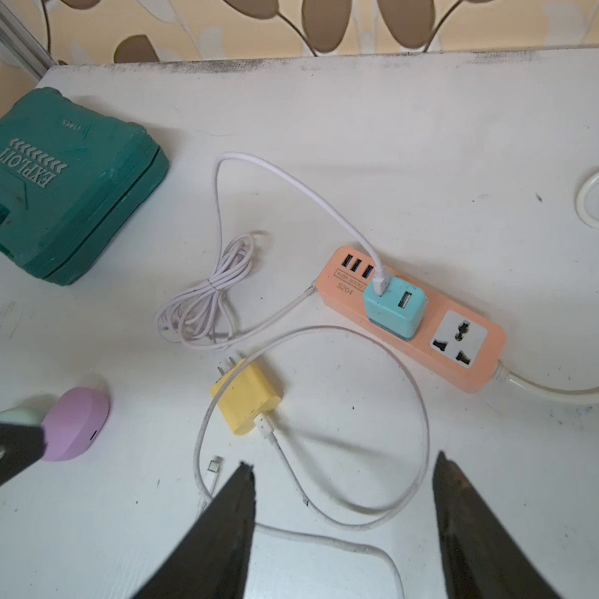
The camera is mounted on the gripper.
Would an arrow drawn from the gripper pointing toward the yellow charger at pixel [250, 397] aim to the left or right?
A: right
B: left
B
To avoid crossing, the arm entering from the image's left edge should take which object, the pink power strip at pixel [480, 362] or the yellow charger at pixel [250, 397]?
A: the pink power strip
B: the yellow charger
B
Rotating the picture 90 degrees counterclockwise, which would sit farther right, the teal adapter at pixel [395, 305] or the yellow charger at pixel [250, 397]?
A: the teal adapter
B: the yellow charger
B
